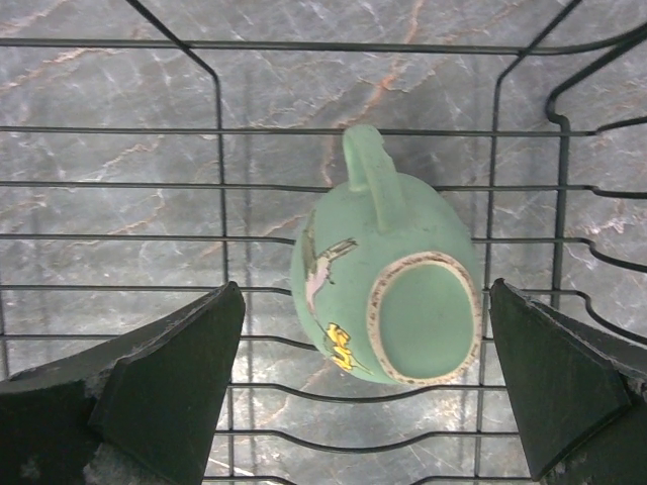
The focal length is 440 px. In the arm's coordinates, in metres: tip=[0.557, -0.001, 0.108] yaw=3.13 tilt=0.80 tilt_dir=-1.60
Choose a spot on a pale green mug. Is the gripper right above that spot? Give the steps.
Pale green mug: at (385, 265)
Going straight down, the gripper lands at: (365, 287)
Gap right in the image ≈ 0.008 m
Gap up in the image ≈ 0.008 m
Image right, in the arm's axes = (cos(yaw), sin(yaw)) = (cos(3.13), sin(3.13)) = (-1.000, 0.012)
Image up, in the arm's axes = (-sin(yaw), cos(yaw)) = (-0.012, -1.000)
Move = gap right × image right + gap up × image up = 0.008 × (-1.000, 0.012) + 0.008 × (-0.012, -1.000) = (-0.008, -0.008) m
New position = tip + move = (0.557, -0.001) + (-0.008, -0.008) = (0.549, -0.009) m
Length of the move = √((-0.008)² + (-0.008)²) = 0.011 m
Lined up (within 0.02 m)? 0.011 < 0.02, so yes
